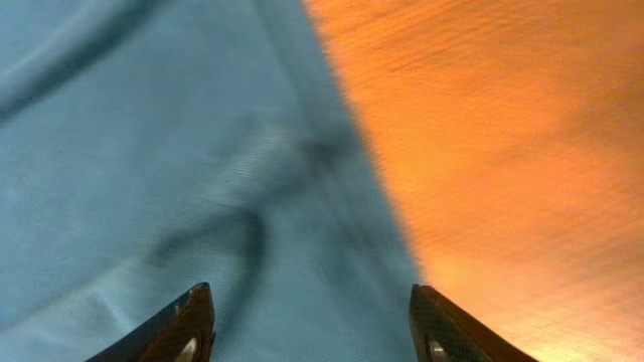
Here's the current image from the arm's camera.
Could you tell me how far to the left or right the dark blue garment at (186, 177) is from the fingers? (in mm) 65 millimeters left
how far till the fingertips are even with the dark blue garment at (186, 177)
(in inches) approx. 2.9 inches
